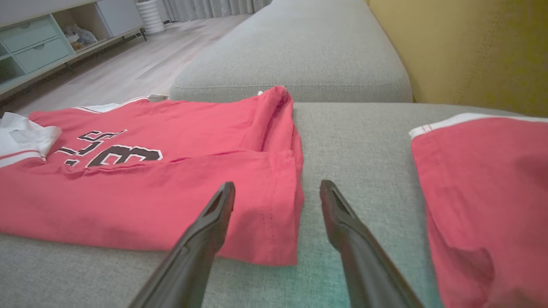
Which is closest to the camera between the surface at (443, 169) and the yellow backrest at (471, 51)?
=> Should be the surface at (443, 169).
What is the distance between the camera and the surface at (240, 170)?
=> I'd say 162 mm.
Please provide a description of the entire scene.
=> Red fabric items with white trim lie on a grey upholstered surface, and the one on the left bears dark lettering outlined in white. Two dark gripper fingers extend into view from the bottom, and a yellow cushioned surface stands at the upper right. In the background are a pale floor, a cabinet with drawers and a grey curtain.
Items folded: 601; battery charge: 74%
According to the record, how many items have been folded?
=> The record states that 601 items have been folded.
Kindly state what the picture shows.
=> The picture shows a gripper's two dark fingers in front of red fabric items resting on grey upholstery in a room.
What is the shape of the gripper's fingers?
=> They are long and narrow, with blunt tips.
